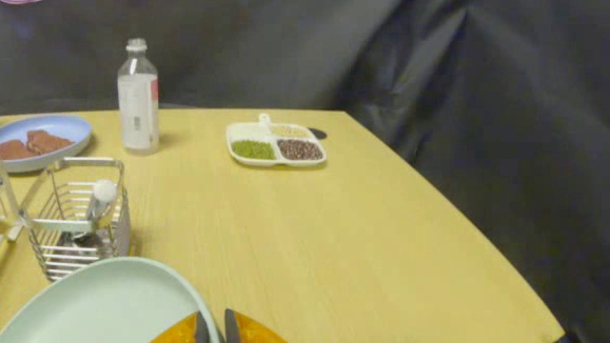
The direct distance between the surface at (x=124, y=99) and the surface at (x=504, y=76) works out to 912 millimetres.
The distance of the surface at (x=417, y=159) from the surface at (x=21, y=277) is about 1061 millimetres.
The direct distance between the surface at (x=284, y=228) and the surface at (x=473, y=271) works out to 251 millimetres.
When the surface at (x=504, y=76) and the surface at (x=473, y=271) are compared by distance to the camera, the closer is the surface at (x=473, y=271).
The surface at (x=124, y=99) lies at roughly 449 millimetres from the camera.
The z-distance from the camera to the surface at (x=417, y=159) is 1070 millimetres.
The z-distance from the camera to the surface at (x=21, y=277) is 237 millimetres.
